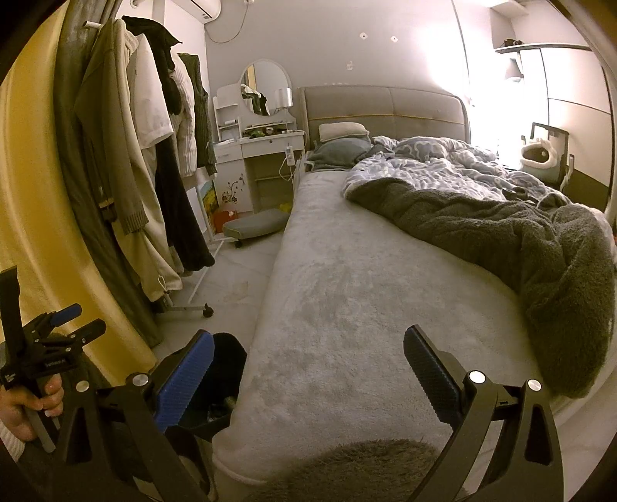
**Question:** What is the distance between pixel <382, 283> and the headboard @ <382, 104>, measured point to point?
**Answer:** 1.809 meters

**Question:** At what distance from the camera does the headboard @ <382, 104> appear?
**Answer:** 1.559 meters

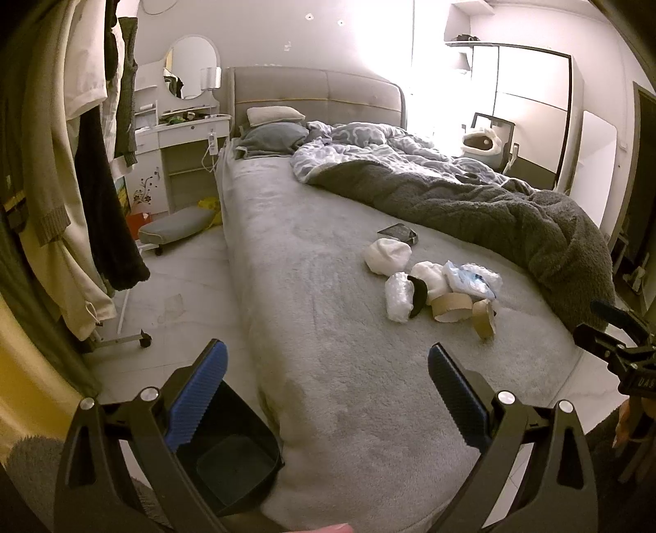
**Question:** What is the distance between pixel <268, 139> and pixel <406, 322>, measured point to point?
**Answer:** 1.227 meters

**Question:** At what distance from the camera does pixel <175, 150> appear?
**Answer:** 1.358 meters

